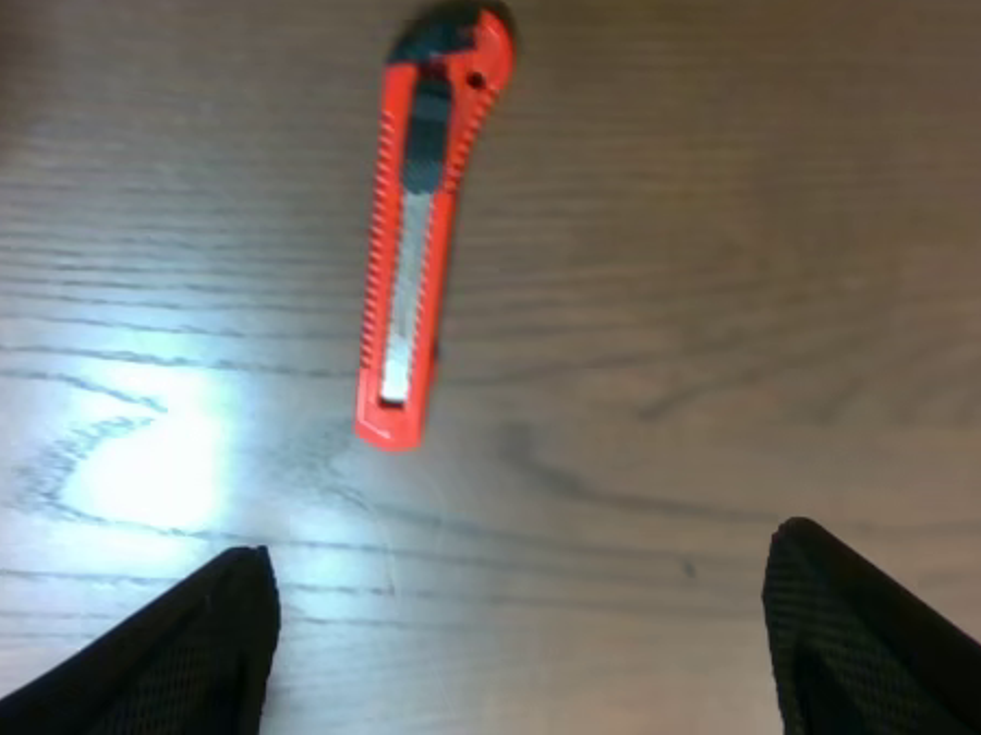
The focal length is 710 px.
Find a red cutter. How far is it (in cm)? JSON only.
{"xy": [452, 55], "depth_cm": 21.0}
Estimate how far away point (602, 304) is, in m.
0.255
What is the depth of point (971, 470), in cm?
30.5
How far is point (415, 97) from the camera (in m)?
0.212
